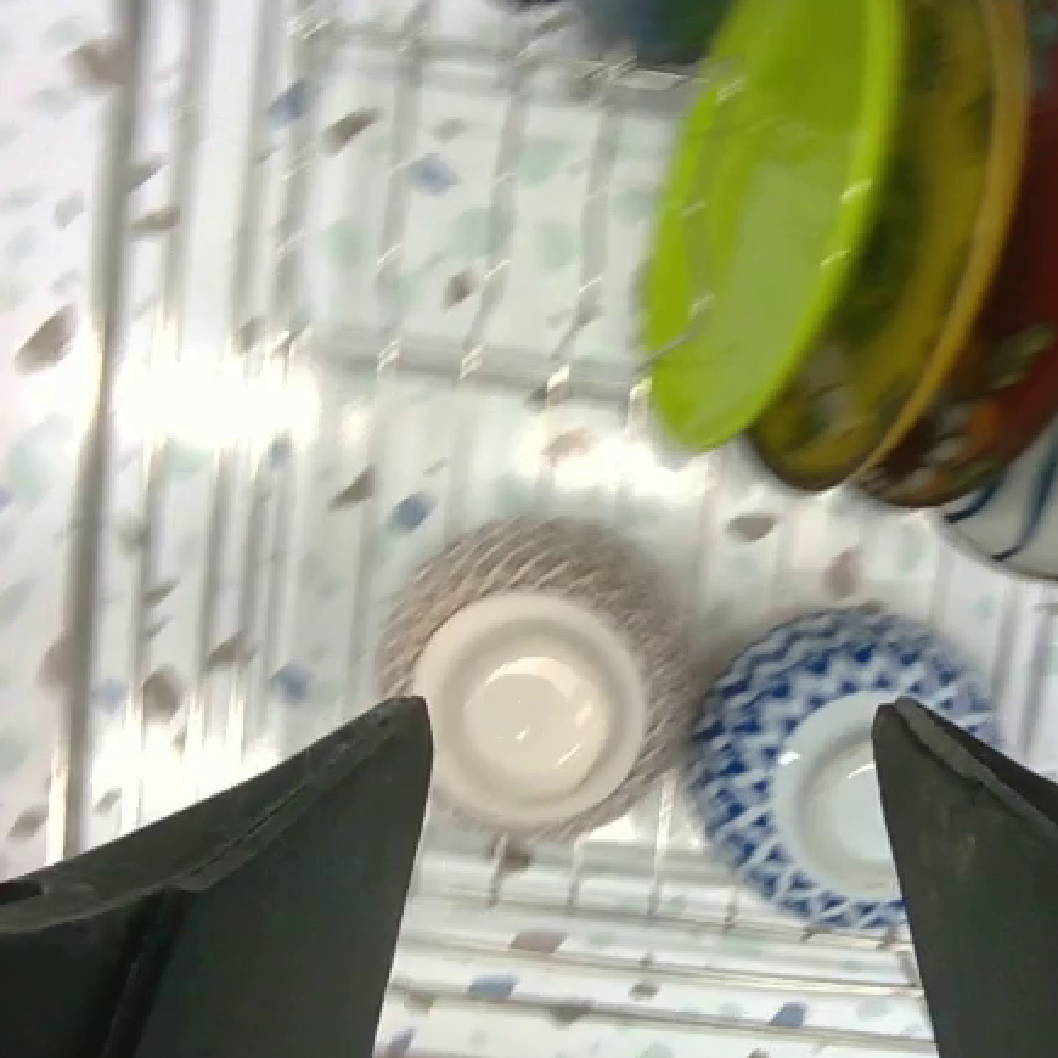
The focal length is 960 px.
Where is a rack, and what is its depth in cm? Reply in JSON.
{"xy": [336, 387], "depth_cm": 36.1}
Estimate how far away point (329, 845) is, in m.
0.106
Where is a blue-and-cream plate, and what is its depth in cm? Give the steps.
Pixel: (786, 791)
Edge pixels: (757, 892), (906, 621)
Apparent span = sqrt((906 - 757)^2 + (892 - 621)^2) = 309 px
Physical span ≈ 10.6 cm
Distance = focal length * physical span / apparent span = 960 * 10.6 / 309 = 32.9 cm
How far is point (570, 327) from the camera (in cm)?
36.2
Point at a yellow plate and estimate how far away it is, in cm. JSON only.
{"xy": [876, 370], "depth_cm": 27.2}
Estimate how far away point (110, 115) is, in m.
0.349
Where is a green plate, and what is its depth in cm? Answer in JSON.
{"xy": [769, 205], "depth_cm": 26.3}
